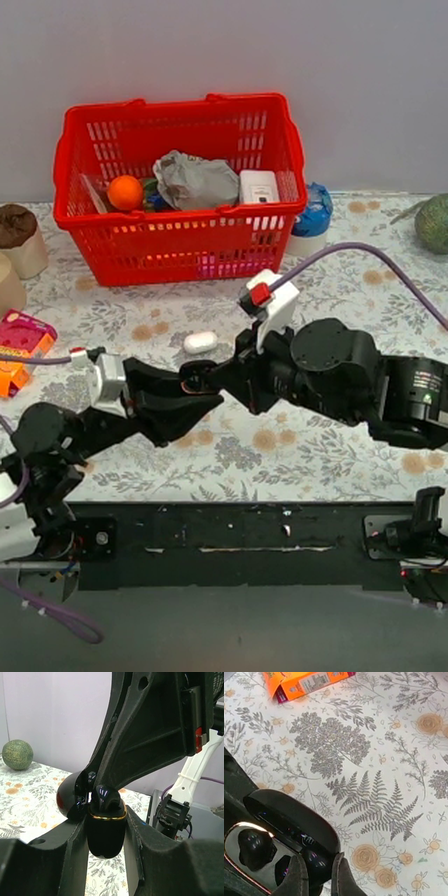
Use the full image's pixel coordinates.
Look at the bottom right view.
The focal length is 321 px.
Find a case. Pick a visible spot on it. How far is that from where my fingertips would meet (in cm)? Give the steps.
Where the fingertips would meet: pixel (322, 864), depth ≈ 14.9 cm
Case: pixel (240, 838), depth ≈ 15.2 cm
Ahead = object depth − fingertip depth = 15.2 − 14.9 = 0.3 cm
Right of the fingertips ≈ -3.9 cm
Down from the fingertips ≈ -1.2 cm
Distance = √(ahead² + right² + down²) = √(0.3² + (-3.9)² + (-1.2)²) = 4.1 cm
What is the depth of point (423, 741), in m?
0.499
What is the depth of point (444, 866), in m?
0.434
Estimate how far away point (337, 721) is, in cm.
55.1
